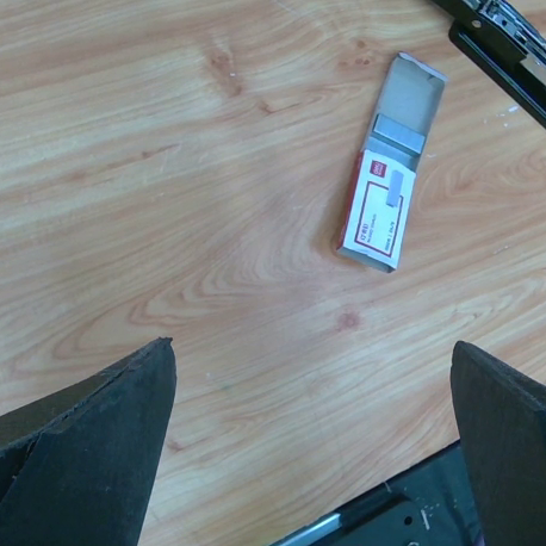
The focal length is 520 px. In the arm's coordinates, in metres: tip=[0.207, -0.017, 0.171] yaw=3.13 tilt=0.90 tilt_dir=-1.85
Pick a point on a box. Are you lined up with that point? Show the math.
Box: pixel (390, 155)
Going straight down, the gripper lands at: (222, 311)
Gap right in the picture ≈ 0.105 m
Gap up in the picture ≈ 0.100 m
Picture right, in the arm's axes = (cos(yaw), sin(yaw)) = (cos(3.13), sin(3.13)) = (-1.000, 0.012)
Picture up, in the arm's axes = (-sin(yaw), cos(yaw)) = (-0.012, -1.000)
Move = gap right × picture right + gap up × picture up = 0.105 × (-1.000, 0.012) + 0.100 × (-0.012, -1.000) = (-0.106, -0.099) m
New position = tip + move = (0.207, -0.017) + (-0.106, -0.099) = (0.101, -0.116) m
Distance to move = √((-0.106)² + (-0.099)²) = 0.145 m
Lined up (within 0.02 m)? 0.145 ≥ 0.02, so no
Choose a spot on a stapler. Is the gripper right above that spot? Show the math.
Stapler: pixel (495, 36)
Going straight down, the gripper lands at: (222, 311)
Gap right in the picture ≈ 0.173 m
Gap up in the picture ≈ 0.181 m
Picture right, in the arm's axes = (cos(yaw), sin(yaw)) = (cos(3.13), sin(3.13)) = (-1.000, 0.012)
Picture up, in the arm's axes = (-sin(yaw), cos(yaw)) = (-0.012, -1.000)
Move = gap right × picture right + gap up × picture up = 0.173 × (-1.000, 0.012) + 0.181 × (-0.012, -1.000) = (-0.175, -0.179) m
New position = tip + move = (0.207, -0.017) + (-0.175, -0.179) = (0.032, -0.196) m
Distance to move = √((-0.175)² + (-0.179)²) = 0.250 m
Lined up (within 0.02 m)? 0.250 ≥ 0.02, so no
